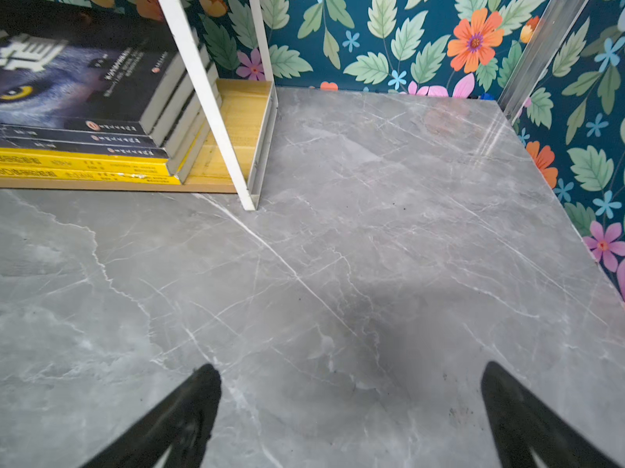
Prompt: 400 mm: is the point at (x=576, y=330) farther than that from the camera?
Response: No.

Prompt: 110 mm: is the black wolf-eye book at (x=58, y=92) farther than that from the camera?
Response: Yes.

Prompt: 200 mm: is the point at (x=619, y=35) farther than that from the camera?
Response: Yes.

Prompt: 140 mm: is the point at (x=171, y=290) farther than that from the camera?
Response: Yes.

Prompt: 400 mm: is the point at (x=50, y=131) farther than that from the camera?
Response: No.

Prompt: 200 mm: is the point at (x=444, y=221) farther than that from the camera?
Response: Yes.

